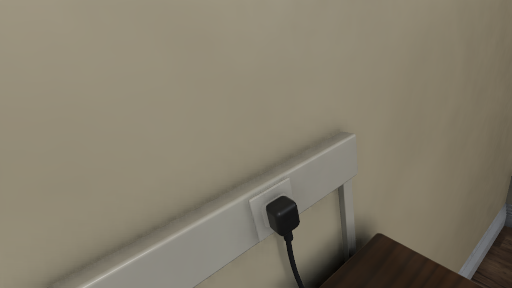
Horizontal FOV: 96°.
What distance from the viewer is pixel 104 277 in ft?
0.554

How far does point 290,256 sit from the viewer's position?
0.250 m

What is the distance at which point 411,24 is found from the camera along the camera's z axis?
365 millimetres

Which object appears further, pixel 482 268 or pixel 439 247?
pixel 482 268

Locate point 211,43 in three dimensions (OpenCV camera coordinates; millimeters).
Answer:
(-39, -87, 200)

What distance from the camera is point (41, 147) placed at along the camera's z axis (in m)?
0.153

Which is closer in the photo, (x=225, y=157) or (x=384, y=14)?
(x=225, y=157)

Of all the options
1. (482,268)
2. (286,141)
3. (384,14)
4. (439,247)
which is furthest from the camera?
(482,268)

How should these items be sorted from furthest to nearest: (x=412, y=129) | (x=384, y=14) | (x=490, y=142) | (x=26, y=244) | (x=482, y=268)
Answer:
(x=482, y=268)
(x=490, y=142)
(x=412, y=129)
(x=384, y=14)
(x=26, y=244)

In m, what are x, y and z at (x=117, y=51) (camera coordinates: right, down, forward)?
(-0.099, -0.066, 0.165)

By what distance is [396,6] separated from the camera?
1.096ft

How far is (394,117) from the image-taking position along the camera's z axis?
395mm

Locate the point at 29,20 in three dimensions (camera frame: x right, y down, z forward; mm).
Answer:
(-136, -74, 138)

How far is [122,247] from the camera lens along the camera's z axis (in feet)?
0.637

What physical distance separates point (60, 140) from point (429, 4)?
1.741 feet

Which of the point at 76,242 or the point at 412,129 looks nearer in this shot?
the point at 76,242

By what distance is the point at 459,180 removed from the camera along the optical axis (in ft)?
2.203

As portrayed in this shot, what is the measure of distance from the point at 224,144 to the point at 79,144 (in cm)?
11.4

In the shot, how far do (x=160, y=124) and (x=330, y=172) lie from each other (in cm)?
20.6

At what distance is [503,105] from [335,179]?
34.61 inches

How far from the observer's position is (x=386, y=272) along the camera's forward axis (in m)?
0.331

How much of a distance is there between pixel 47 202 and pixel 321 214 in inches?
12.07

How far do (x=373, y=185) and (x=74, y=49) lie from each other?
0.434m
